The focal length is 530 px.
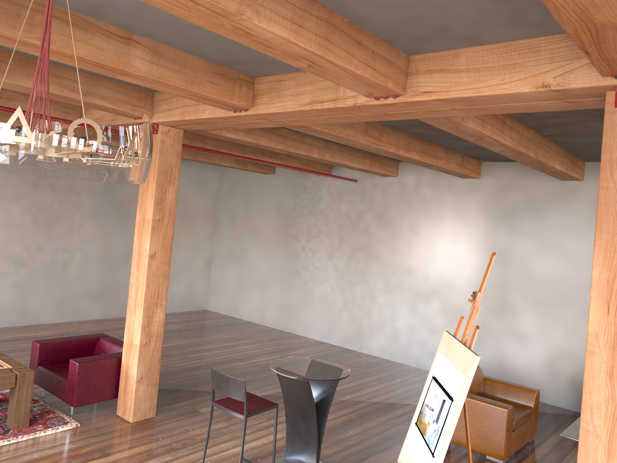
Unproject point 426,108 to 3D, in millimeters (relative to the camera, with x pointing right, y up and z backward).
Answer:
(825, 682, -3718)

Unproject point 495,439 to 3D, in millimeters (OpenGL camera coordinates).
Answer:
(1864, -2320, -5318)

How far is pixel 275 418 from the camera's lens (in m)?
4.35

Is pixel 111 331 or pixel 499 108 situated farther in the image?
pixel 111 331

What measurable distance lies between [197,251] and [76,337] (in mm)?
5568

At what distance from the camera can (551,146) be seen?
6132mm

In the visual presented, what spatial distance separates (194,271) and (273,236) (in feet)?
7.01

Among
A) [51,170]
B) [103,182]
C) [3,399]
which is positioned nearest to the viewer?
[51,170]

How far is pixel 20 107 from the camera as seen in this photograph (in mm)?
1537

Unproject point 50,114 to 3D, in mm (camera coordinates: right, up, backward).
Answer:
(-758, 272, -1571)

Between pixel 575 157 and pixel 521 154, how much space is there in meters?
1.87

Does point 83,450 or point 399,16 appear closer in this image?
point 399,16

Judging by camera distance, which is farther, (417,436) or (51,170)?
(417,436)

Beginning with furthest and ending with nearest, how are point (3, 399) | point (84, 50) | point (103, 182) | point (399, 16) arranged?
point (103, 182) → point (3, 399) → point (84, 50) → point (399, 16)

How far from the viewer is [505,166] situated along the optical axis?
807 centimetres

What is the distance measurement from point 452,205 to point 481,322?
6.12 feet

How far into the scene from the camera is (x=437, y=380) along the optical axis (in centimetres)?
346

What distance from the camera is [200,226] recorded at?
11.9 metres

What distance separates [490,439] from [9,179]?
8.07 m

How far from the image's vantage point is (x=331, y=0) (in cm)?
280

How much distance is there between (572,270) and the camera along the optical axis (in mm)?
7366

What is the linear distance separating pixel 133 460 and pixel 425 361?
5.27 m

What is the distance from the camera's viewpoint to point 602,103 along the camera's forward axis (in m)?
3.16
